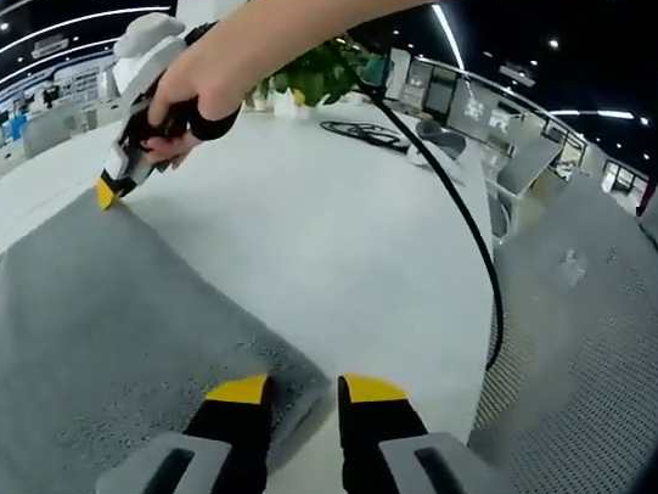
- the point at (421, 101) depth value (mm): 5583
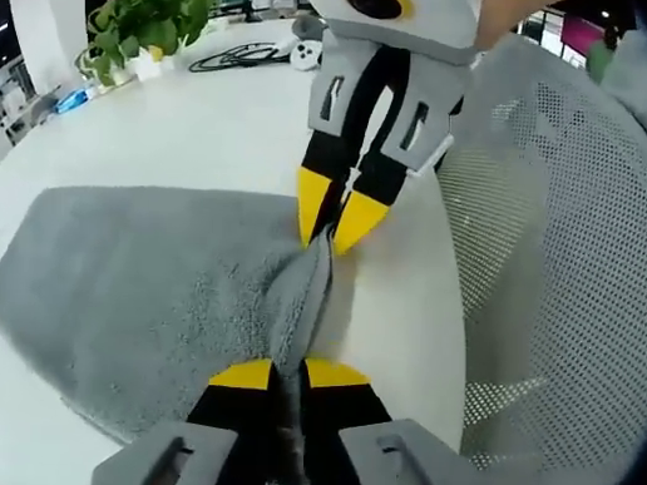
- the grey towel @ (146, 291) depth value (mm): 131
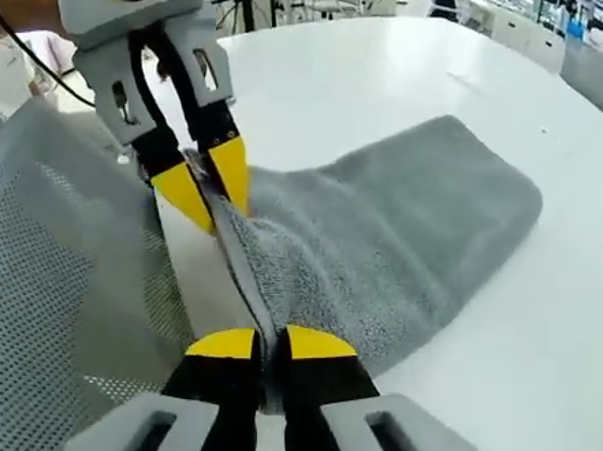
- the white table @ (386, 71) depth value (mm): 453
